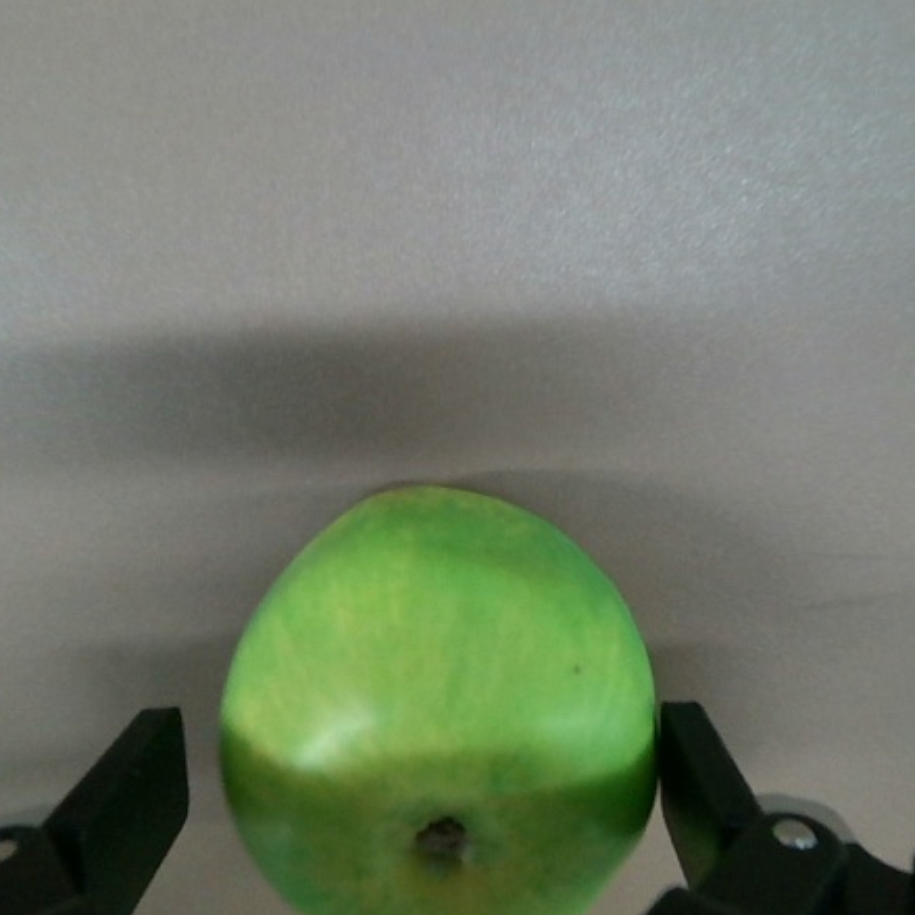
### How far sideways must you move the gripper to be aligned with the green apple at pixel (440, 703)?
0.005 meters to the right

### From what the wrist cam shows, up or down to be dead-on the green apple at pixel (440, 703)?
Up

